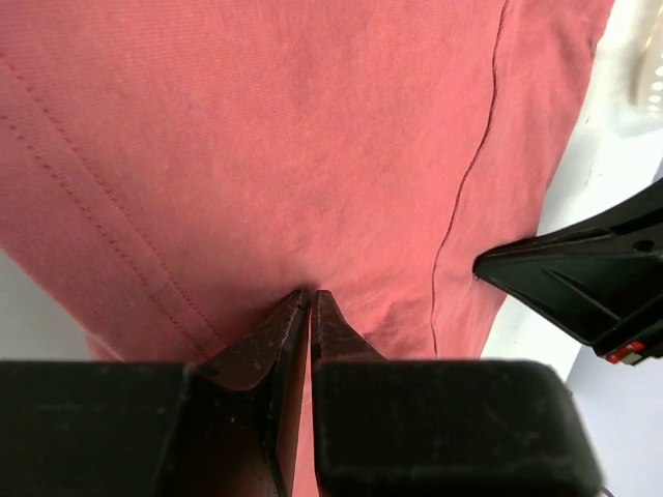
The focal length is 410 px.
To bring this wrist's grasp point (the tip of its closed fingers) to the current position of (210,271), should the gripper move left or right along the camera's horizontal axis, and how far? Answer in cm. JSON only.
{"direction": "left", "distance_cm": 2.7}

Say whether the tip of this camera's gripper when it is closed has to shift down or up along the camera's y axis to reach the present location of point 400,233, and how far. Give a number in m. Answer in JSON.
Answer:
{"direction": "up", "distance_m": 0.025}

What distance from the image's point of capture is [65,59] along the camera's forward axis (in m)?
0.07

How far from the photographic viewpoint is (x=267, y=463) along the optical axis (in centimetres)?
6.9

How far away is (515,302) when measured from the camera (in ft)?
1.06

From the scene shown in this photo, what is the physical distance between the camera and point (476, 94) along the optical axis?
170 millimetres

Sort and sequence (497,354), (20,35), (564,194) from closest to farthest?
(20,35), (564,194), (497,354)

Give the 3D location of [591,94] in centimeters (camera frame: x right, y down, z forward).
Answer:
(16.8, -9.9, 25.3)

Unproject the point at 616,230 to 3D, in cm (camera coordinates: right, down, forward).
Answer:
(16.0, -1.2, 21.9)

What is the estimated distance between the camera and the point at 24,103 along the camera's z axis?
0.07 metres

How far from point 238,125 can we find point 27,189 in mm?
49

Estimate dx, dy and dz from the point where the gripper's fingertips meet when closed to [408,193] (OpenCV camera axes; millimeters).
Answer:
(40, -41, 17)

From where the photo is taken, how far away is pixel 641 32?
10.38 inches

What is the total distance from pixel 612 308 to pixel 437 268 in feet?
0.35

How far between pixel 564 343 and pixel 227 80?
556mm

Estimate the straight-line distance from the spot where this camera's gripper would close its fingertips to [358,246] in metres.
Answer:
0.03

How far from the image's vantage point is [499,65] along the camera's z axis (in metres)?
0.17

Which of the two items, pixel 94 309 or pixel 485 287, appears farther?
pixel 485 287

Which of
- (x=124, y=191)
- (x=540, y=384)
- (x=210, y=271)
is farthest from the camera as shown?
(x=210, y=271)

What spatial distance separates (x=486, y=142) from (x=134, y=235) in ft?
0.53

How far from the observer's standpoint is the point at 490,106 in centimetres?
18.1

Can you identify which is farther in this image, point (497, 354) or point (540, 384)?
point (497, 354)

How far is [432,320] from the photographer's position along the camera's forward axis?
22.5 centimetres

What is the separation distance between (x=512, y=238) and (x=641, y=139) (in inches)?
9.15

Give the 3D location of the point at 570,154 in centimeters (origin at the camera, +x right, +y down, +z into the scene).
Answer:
(16.6, -6.6, 27.1)

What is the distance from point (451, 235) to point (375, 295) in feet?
0.18
